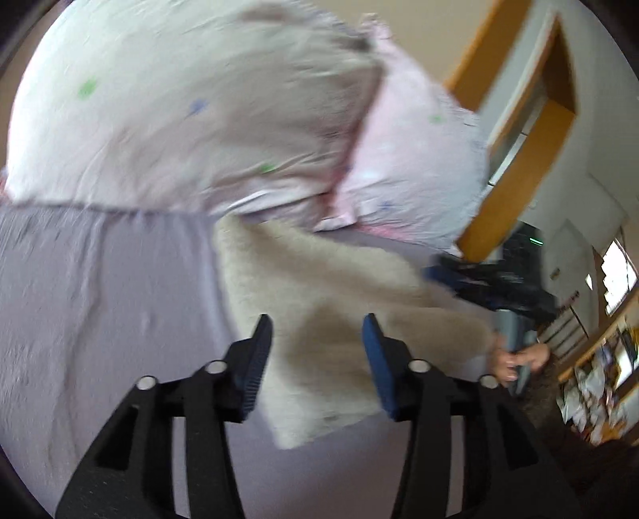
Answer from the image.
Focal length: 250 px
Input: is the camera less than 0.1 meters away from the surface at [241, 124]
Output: no
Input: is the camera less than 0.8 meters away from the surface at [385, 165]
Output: yes
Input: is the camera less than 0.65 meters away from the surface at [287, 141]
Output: yes
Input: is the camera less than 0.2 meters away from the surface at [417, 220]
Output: no
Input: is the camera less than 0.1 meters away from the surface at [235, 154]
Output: no
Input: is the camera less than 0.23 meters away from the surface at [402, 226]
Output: no
